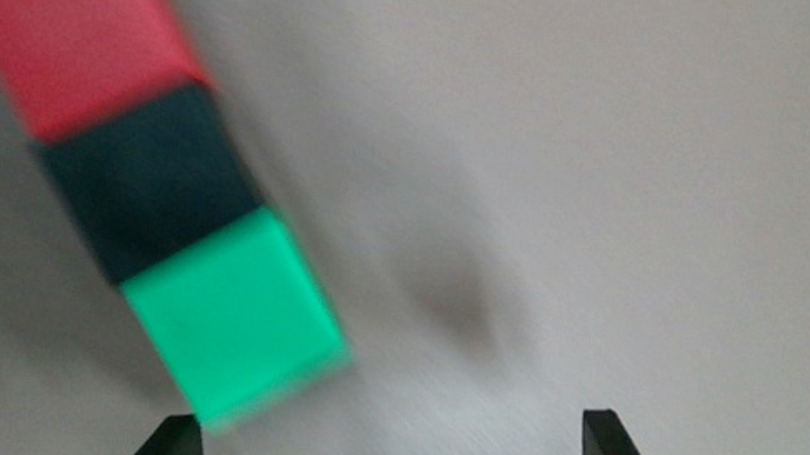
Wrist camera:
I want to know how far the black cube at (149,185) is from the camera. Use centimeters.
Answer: 13.0 cm
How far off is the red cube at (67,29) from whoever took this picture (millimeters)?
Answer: 127 mm
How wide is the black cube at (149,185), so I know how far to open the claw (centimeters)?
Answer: 3.4 cm
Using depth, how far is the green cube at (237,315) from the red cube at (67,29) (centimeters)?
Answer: 6.6 cm
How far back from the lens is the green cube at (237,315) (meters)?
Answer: 0.132 m
